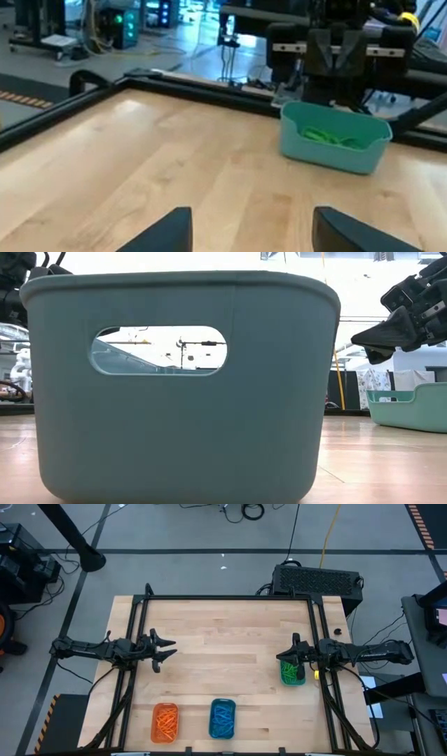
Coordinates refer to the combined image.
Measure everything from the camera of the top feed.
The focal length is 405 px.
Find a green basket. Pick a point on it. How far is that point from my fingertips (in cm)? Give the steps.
Where the fingertips would meet: at (254, 231), depth ≈ 11.0 cm
Green basket: at (332, 152), depth ≈ 55.1 cm
Ahead = object depth - fingertip depth = 55.1 - 11.0 = 44.1 cm
Right of the fingertips ≈ 14.8 cm
Down from the fingertips ≈ -3.1 cm
Total distance = sqrt(ahead^2 + right^2 + down^2) = sqrt(44.1^2 + 14.8^2 + (-3.1)^2) = 46.6 cm
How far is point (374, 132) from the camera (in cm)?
60.6
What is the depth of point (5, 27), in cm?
532.0
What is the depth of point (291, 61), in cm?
57.0
